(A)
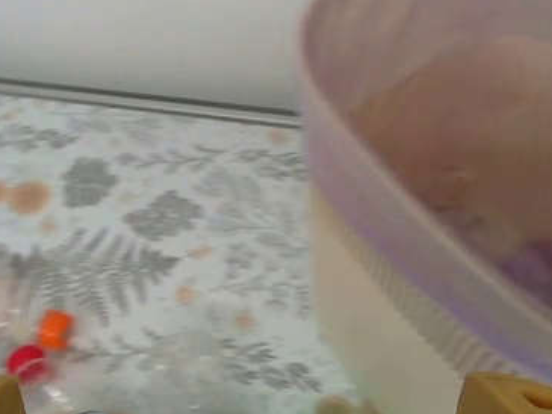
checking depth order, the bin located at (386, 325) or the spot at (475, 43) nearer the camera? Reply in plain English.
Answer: That's the bin located at (386, 325).
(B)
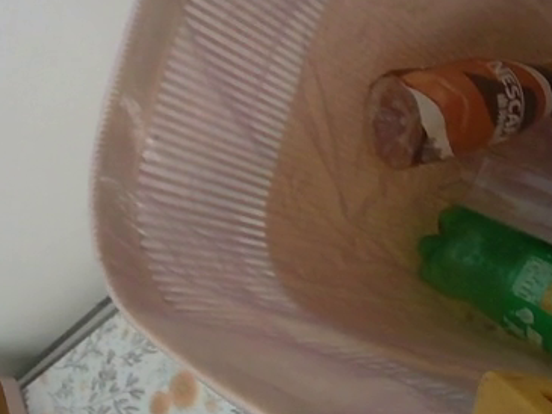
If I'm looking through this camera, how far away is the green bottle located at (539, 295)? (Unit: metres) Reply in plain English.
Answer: About 0.365 metres from the camera.
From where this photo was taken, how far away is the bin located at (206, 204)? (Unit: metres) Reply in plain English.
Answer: I'd estimate 0.286 metres.
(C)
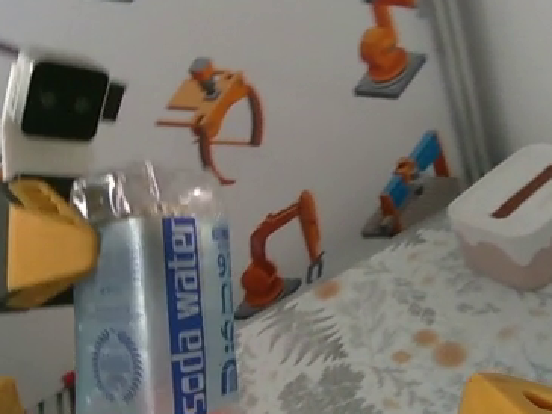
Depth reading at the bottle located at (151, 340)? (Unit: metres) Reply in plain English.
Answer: It's about 0.222 metres away.
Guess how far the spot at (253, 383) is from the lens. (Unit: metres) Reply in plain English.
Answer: The camera is 0.766 metres from the spot at (253, 383).
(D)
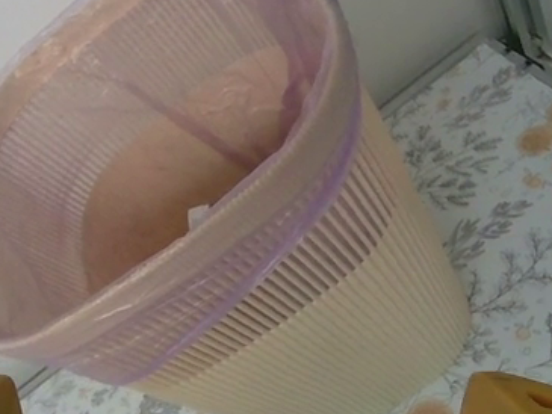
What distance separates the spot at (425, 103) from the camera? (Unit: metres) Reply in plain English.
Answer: Estimated at 0.609 metres.
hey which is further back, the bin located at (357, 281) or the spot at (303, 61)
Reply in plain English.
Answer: The spot at (303, 61) is further.
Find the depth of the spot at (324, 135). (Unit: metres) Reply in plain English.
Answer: Close to 0.240 metres.
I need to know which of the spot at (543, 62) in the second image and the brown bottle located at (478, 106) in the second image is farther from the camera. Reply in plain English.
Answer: The spot at (543, 62) in the second image is further.
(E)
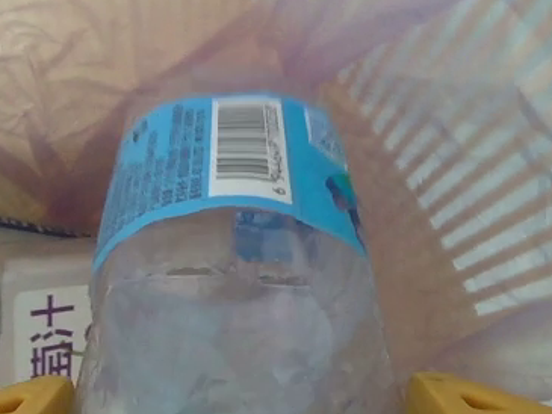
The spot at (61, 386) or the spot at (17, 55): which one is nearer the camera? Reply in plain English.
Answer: The spot at (61, 386) is closer.
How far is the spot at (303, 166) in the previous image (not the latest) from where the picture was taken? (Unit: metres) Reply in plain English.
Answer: It's about 0.239 metres away.
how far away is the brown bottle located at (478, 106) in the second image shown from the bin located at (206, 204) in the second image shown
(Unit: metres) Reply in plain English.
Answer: My estimate is 0.167 metres.
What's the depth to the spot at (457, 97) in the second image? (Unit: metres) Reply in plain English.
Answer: Estimated at 0.335 metres.
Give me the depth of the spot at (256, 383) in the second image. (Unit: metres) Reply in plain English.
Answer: Close to 0.187 metres.
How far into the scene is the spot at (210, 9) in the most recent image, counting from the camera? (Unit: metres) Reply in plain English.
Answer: Depth: 0.181 metres.
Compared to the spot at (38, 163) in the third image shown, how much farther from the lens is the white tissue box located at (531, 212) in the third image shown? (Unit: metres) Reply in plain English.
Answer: By about 0.432 metres.
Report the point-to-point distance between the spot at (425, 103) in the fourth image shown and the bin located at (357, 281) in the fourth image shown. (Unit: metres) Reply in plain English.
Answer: The distance is about 0.343 metres.
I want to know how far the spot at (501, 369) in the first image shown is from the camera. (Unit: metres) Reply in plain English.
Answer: About 0.249 metres from the camera.
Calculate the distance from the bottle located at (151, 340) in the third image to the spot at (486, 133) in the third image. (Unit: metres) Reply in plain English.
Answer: About 0.872 metres.
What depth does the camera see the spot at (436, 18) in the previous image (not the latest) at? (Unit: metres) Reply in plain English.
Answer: 0.630 metres.
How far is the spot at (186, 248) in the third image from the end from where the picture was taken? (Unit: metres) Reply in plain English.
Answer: Depth: 0.235 metres.
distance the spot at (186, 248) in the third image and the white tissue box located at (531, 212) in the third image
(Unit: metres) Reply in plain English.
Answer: approx 0.596 metres
